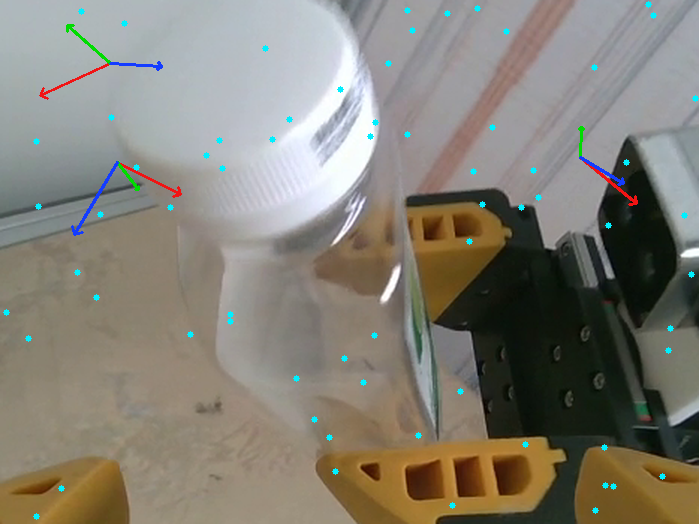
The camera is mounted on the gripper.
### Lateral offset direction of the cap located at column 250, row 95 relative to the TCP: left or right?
Left.

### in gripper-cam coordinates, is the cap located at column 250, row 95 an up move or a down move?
Up.

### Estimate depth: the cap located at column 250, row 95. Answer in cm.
8.2 cm.

